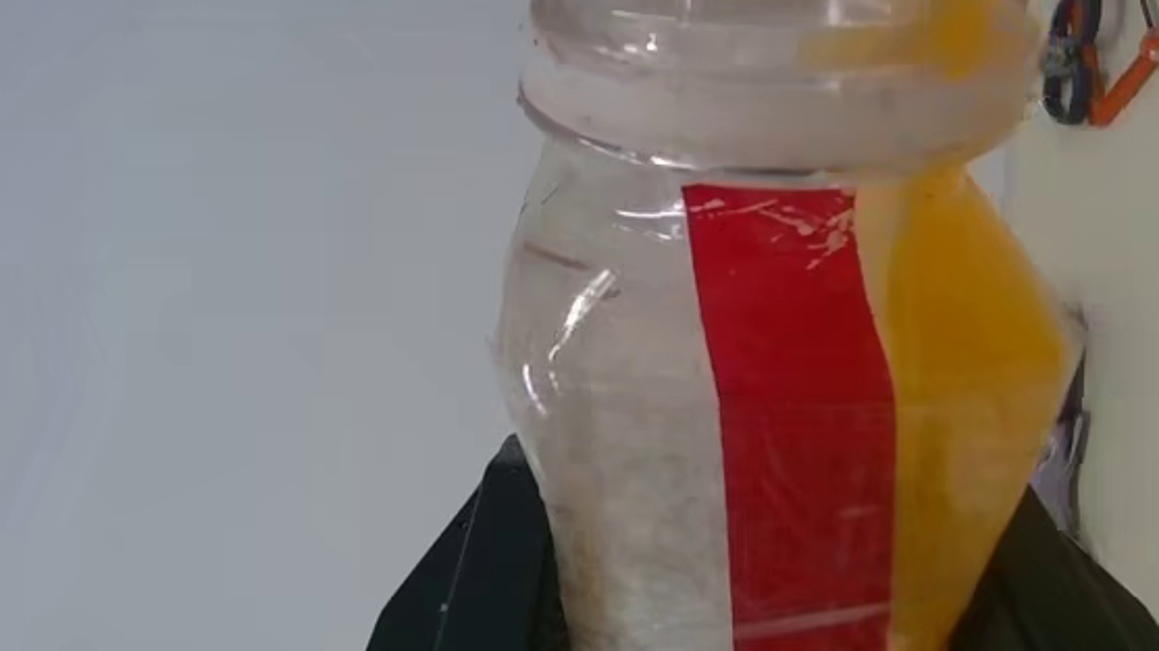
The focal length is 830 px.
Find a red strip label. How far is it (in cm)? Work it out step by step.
Location: (812, 414)
Opposite edges: (728, 526), (890, 514)
Size in the image = sqrt((890 - 728)^2 + (526 - 514)^2) = 162 px
Actual size: about 1.2 cm
Depth = focal length * actual size / size in the image = 830 * 1.2 / 162 = 6.1 cm
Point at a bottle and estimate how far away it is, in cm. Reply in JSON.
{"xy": [729, 219], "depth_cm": 6.1}
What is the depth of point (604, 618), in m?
0.069
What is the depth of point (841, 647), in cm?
6.5
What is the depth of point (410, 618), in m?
0.064
